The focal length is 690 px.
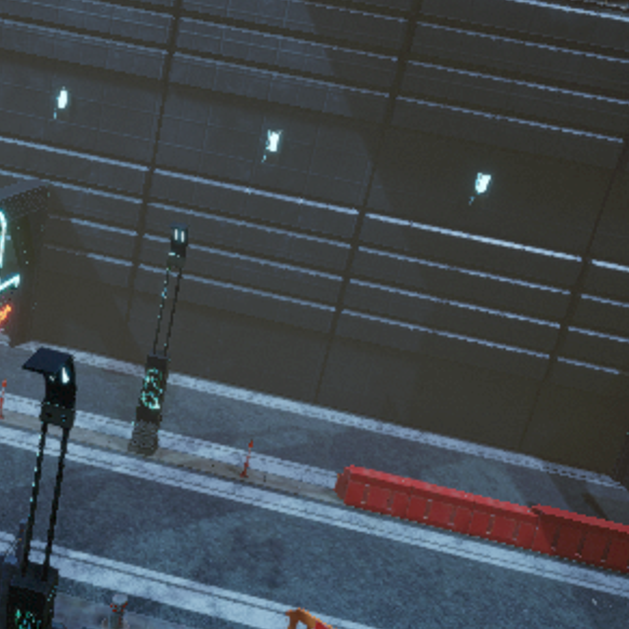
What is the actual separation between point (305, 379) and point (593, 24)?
11.9 meters

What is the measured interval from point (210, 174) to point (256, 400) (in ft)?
21.9

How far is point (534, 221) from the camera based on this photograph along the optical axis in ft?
64.2

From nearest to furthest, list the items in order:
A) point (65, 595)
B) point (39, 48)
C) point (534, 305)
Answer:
point (65, 595), point (39, 48), point (534, 305)

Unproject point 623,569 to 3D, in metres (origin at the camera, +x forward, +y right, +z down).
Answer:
(16.87, 6.57, 5.51)

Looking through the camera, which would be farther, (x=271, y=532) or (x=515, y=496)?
(x=515, y=496)

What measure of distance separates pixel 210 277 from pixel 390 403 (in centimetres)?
643

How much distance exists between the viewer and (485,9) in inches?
696

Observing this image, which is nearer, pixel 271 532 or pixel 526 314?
pixel 271 532

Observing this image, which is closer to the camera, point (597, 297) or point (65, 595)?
point (65, 595)

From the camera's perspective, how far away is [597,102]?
18.5 m

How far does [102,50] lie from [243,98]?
403 centimetres

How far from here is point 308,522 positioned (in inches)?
604

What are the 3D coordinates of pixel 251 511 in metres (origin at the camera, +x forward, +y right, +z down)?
(15.13, -1.45, 4.17)

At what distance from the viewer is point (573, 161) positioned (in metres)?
18.9

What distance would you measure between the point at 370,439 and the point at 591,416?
641 centimetres

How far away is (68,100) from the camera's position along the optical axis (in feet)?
59.4

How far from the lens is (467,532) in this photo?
16.6 m

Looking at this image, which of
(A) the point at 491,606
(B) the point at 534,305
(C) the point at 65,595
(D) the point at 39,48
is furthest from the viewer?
(B) the point at 534,305

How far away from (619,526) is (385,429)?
6211 millimetres

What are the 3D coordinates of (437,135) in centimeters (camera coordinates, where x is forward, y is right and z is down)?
(1861, 310, -478)

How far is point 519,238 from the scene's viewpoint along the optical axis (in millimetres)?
19925

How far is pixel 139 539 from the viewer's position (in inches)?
521
